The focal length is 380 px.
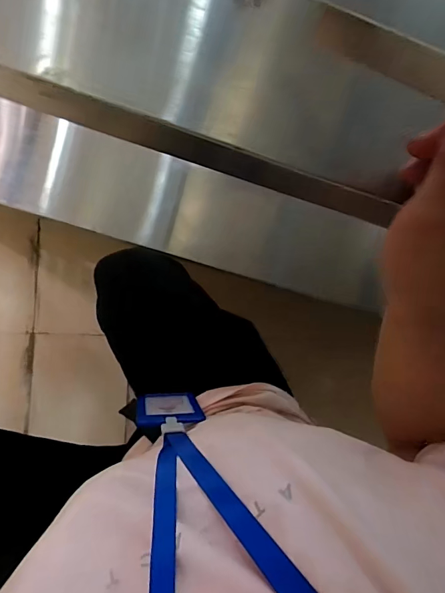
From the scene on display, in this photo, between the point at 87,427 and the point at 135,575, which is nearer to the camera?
the point at 135,575

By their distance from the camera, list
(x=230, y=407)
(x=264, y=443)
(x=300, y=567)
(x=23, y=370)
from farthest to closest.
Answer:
1. (x=23, y=370)
2. (x=230, y=407)
3. (x=264, y=443)
4. (x=300, y=567)

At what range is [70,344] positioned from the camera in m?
0.79

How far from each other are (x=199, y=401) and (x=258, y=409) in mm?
72

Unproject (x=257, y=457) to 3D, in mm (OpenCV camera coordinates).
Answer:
(23, 107, 253)

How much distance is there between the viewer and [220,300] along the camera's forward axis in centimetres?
101.6

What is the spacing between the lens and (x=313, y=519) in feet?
0.69

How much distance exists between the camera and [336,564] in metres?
0.19

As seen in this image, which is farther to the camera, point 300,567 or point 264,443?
point 264,443

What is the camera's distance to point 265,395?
18.92 inches

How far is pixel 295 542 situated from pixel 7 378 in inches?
28.96

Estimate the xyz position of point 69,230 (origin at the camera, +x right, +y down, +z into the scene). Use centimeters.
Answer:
(-31.0, -13.5, 77.2)

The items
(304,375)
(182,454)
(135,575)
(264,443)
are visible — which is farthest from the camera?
(304,375)

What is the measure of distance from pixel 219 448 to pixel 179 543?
0.07 meters

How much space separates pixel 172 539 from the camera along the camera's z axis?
22.9cm

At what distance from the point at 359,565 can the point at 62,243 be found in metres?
0.75

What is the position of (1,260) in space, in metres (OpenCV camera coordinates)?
(-0.450, -0.074, 0.774)

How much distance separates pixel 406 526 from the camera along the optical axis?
196mm

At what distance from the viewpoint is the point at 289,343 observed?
89.1 cm

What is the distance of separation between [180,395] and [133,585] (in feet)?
0.83

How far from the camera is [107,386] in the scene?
785 millimetres

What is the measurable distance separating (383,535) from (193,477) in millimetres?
129

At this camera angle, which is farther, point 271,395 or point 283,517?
point 271,395
